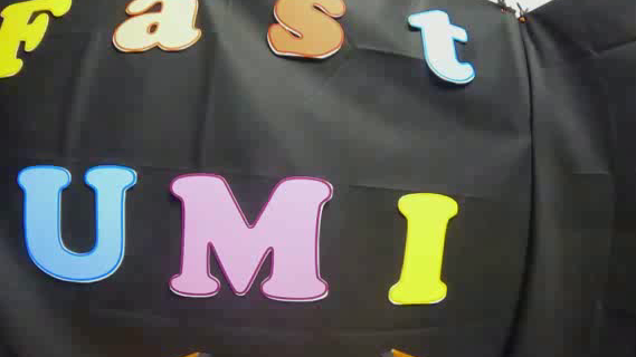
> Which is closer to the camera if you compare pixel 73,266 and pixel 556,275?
pixel 73,266
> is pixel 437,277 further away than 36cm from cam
yes
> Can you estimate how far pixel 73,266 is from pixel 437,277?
88.7cm
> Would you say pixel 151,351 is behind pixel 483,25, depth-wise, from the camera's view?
no
